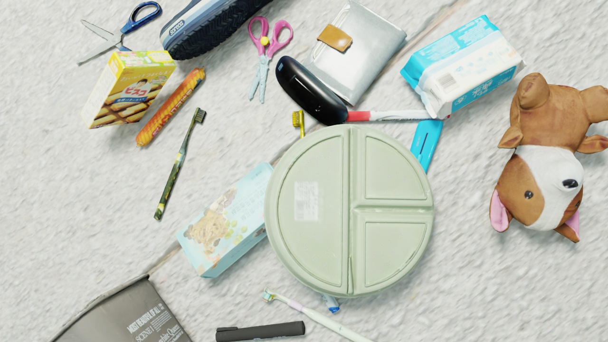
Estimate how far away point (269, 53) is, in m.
0.658
